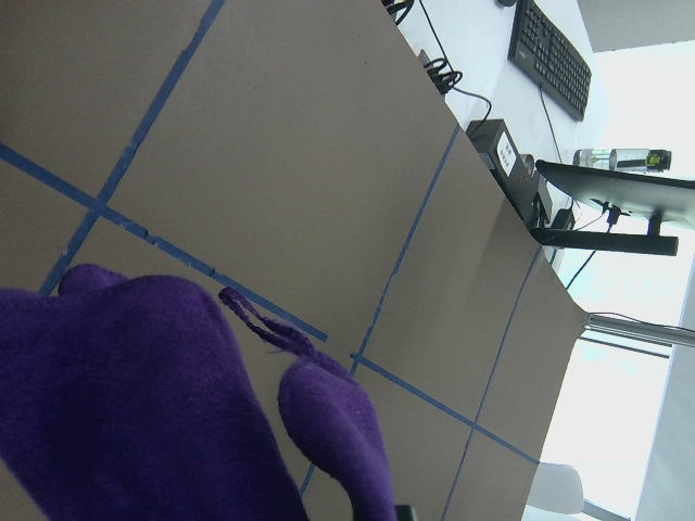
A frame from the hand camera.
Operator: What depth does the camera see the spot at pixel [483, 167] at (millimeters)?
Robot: 882 millimeters.
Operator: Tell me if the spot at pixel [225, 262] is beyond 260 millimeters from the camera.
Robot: Yes.
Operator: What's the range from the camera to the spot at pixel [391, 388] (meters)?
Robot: 0.770 meters.
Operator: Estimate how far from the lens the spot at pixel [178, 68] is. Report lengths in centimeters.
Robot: 46.1 centimeters.
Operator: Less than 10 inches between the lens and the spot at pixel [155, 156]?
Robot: No.
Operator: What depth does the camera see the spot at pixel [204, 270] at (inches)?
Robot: 20.1 inches.
